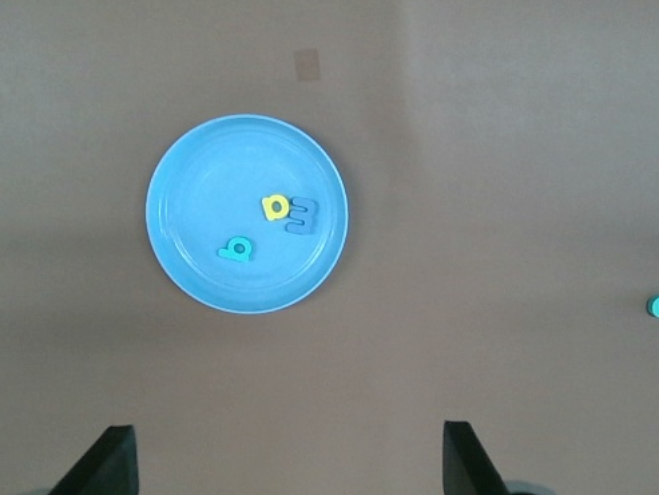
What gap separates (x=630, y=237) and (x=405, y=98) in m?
0.29

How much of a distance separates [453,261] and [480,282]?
3.9 cm

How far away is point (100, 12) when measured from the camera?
49.0cm

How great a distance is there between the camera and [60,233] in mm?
528

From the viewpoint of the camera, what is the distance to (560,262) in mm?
561

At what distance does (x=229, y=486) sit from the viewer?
592mm

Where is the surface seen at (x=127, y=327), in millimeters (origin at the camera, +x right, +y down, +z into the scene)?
(-215, 85, 550)

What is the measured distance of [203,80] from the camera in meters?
0.51

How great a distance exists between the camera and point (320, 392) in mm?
575

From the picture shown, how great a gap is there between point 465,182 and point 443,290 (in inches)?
4.63

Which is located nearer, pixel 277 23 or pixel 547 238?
pixel 277 23

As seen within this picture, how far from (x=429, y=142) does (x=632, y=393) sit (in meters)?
0.37

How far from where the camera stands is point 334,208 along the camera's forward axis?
1.725 feet

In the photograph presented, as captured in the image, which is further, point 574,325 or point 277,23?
point 574,325

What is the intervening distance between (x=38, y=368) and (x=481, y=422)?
0.49 metres

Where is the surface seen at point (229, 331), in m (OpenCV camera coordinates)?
(-0.108, 0.089, 0.556)

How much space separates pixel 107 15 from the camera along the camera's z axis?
491 millimetres

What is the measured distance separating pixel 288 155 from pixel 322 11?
0.473ft

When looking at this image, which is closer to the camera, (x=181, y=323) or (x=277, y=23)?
(x=277, y=23)

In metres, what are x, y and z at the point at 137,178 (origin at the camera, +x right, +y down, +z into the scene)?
(-0.195, -0.070, 0.521)

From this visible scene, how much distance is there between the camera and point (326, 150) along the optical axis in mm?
526
